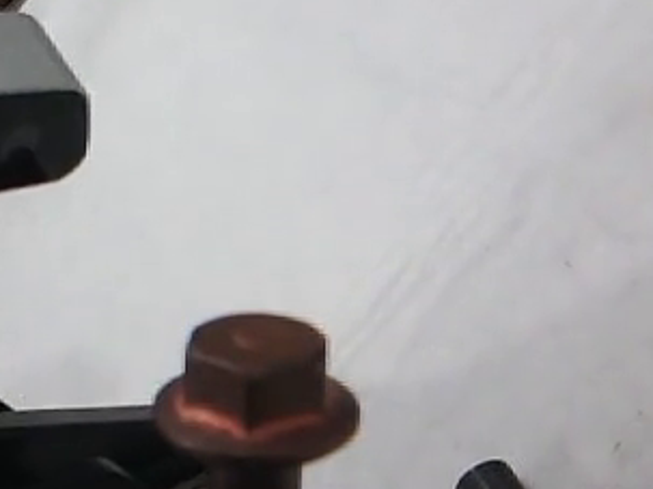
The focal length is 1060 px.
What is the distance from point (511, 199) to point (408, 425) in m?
0.09

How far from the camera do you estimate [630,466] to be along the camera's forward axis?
301mm

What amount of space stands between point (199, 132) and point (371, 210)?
4.72 inches

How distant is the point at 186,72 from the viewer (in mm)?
515

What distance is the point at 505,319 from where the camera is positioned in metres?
0.35

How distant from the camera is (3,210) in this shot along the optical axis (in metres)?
0.55

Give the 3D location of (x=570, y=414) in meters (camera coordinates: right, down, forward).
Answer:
(0.072, 0.051, 0.318)

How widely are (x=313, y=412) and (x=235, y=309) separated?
319mm

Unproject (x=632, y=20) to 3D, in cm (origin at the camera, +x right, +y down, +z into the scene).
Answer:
(10.6, -7.8, 37.7)

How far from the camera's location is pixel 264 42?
492mm

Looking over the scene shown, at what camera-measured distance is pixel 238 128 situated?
471 mm

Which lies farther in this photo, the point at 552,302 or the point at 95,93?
the point at 95,93

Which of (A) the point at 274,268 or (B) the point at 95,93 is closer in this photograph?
(A) the point at 274,268

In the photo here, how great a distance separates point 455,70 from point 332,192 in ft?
0.22

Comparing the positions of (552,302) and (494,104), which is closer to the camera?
(552,302)

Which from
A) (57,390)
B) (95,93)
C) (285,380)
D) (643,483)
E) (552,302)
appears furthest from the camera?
(95,93)

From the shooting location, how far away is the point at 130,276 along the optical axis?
18.27 inches

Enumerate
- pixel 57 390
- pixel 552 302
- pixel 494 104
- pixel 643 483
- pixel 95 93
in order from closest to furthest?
pixel 643 483 < pixel 552 302 < pixel 494 104 < pixel 57 390 < pixel 95 93

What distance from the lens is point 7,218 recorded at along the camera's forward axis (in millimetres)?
545

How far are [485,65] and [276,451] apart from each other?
1.072 feet

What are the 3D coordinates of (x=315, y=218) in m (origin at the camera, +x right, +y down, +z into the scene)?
(-0.004, -0.010, 0.416)

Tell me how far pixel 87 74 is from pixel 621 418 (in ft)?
1.20

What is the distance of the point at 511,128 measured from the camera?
1.259 ft
